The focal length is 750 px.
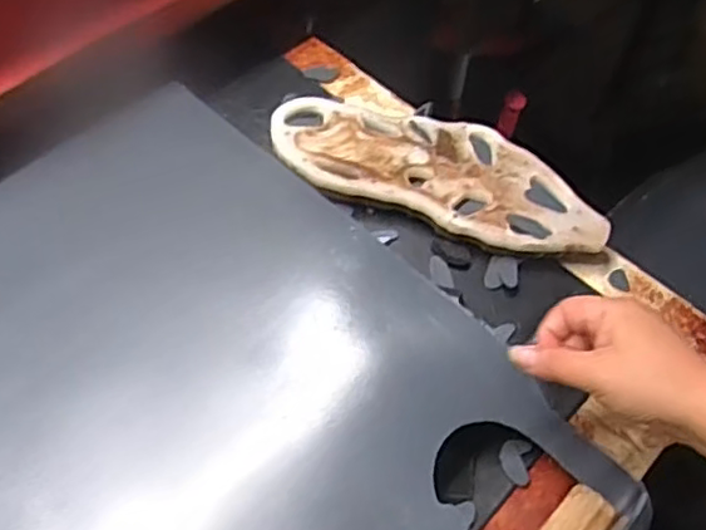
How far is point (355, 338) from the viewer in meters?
0.514

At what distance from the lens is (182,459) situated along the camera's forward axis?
45.6 centimetres

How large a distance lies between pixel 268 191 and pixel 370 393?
0.594ft

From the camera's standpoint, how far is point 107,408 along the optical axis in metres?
0.473

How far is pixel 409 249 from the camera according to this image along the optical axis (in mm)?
607

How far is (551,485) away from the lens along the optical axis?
0.498 meters

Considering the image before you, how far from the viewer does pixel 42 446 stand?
0.458 meters

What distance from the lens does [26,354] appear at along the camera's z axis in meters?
0.488

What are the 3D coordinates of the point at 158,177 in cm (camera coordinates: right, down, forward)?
(-14.4, -6.4, 57.4)

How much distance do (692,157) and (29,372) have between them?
1827mm

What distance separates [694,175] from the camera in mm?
1911

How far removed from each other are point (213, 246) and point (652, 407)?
31.4cm

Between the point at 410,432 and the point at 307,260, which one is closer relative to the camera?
the point at 410,432

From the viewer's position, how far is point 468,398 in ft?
1.616

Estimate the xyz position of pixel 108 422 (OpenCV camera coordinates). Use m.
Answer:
(-0.151, 0.098, 0.467)

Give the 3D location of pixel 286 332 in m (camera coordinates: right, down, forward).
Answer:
(-0.045, 0.047, 0.518)

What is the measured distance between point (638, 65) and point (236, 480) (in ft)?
6.145

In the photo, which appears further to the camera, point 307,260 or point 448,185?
point 448,185

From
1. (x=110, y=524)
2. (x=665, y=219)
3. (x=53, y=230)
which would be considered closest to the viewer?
(x=110, y=524)

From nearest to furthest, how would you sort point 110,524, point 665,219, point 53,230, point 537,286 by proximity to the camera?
point 110,524, point 53,230, point 537,286, point 665,219

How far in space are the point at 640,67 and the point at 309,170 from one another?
1651mm

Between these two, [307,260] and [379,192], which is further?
[379,192]

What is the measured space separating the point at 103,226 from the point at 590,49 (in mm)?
1835
